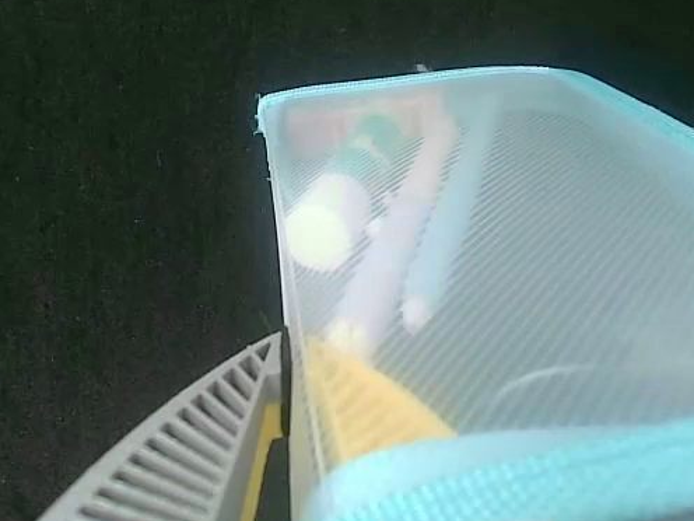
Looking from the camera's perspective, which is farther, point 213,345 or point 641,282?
point 213,345

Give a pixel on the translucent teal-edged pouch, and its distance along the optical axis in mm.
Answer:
[551,258], 209 mm

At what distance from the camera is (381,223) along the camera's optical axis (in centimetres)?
22.6

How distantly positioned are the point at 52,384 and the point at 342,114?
0.516 feet

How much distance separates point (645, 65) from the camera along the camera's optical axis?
0.245 meters

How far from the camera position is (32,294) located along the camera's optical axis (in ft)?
0.825

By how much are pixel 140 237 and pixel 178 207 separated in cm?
1.9

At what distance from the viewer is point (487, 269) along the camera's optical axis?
0.686 feet

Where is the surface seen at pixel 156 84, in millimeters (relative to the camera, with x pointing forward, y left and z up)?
(240, 72, 66)

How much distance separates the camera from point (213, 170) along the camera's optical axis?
247mm

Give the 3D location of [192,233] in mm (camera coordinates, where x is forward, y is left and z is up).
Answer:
(250, 61, 11)

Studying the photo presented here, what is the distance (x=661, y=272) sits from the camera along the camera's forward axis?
7.75 inches

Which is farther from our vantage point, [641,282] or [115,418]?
[115,418]

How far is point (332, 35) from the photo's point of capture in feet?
0.789

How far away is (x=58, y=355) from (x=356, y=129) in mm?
148

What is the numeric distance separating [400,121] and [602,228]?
0.269 ft

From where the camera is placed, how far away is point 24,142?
0.794ft
